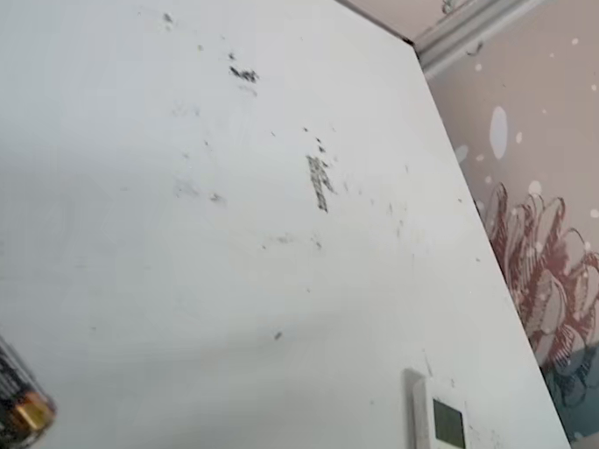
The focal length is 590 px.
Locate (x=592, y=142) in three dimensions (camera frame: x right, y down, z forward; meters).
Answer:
(0.354, -0.091, 0.654)

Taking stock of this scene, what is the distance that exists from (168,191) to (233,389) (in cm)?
10.7

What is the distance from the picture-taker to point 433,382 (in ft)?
1.454

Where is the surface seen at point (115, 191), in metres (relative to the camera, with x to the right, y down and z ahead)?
(-0.086, -0.018, 0.339)

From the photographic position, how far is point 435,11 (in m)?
0.754

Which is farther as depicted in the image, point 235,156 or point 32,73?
point 235,156

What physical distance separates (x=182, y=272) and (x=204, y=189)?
0.057m

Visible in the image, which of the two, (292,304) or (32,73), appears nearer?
(32,73)

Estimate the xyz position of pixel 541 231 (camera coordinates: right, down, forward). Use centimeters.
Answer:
(30.2, 1.1, 69.9)

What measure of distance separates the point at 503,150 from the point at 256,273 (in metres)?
0.471

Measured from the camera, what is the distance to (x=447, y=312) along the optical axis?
1.738 ft

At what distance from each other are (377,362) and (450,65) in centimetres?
50.1

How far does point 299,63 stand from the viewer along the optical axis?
1.728ft

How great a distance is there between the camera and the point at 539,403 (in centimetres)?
58.7

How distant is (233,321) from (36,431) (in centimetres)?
11.4

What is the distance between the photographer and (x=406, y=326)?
0.473m

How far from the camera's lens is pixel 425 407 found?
42.4 centimetres

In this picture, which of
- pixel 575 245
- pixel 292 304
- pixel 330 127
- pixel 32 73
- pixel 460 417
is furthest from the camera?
pixel 575 245

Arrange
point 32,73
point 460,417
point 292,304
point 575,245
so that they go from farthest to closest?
point 575,245
point 460,417
point 292,304
point 32,73

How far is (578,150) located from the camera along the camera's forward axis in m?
0.666

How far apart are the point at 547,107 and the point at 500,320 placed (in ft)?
0.896

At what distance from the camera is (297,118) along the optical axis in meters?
0.487

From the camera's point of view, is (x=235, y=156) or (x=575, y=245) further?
(x=575, y=245)
